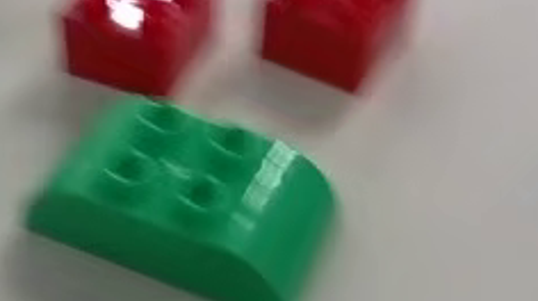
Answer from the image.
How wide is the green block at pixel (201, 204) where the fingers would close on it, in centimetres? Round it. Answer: The green block at pixel (201, 204) measures 4 cm across.
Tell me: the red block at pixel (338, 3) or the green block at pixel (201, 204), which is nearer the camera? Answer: Comparing the red block at pixel (338, 3) and the green block at pixel (201, 204), the smaller distance from the camera belongs to the green block.
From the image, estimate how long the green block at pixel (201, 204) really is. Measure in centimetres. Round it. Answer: Measured along its longest side, the green block at pixel (201, 204) is about 6 cm.
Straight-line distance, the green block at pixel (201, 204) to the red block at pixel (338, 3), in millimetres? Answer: As the crow flies, the green block at pixel (201, 204) to the red block at pixel (338, 3) is 68 mm.
